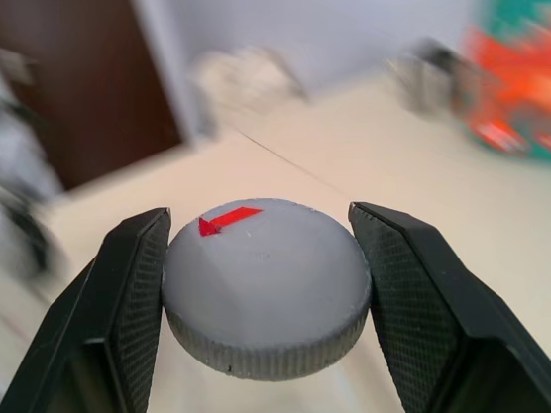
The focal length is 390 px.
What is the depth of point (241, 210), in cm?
10.3
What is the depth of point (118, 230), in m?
0.080
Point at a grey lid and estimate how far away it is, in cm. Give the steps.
Position in the image: (265, 281)
Edges: (162, 289), (371, 289)
Size in the image = 371 − 162 = 209 px
True size ≈ 4.3 cm
Depth = focal length × true size / size in the image = 390 × 4.3 / 209 = 8.0 cm
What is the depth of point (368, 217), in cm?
9.3
